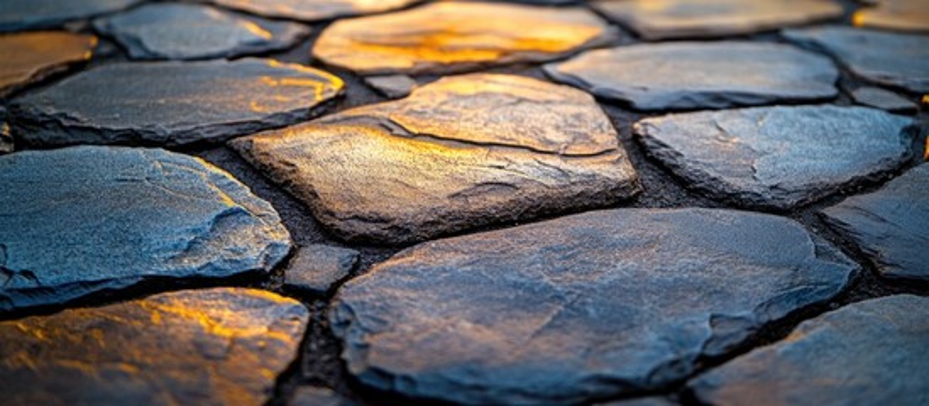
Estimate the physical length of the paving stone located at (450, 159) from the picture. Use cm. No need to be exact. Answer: 27 centimetres.
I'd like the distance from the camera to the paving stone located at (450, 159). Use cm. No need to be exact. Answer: 76 centimetres.
